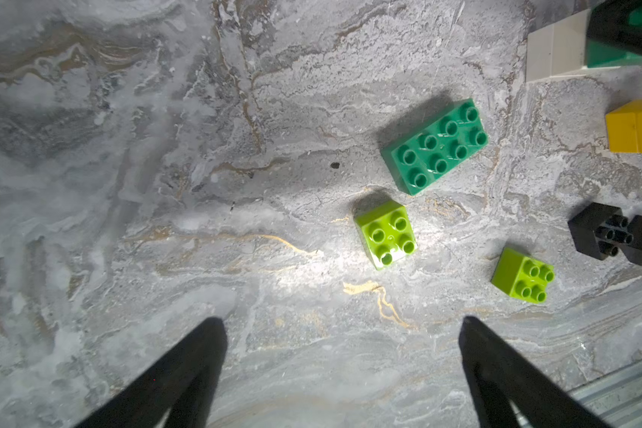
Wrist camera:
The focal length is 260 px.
[request] If the lime brick @ x=523, y=275 is struck on the side facing away from the dark-green rectangular plastic brick @ x=420, y=158, which way does it get knocked from the camera's view, right or left?
(A) left
(B) right
[reply] (A) left
[request] Would a gripper nudging the dark-green rectangular plastic brick @ x=420, y=158 straight to the image's vertical midline push it right or left?
(A) left
(B) right
[reply] (A) left
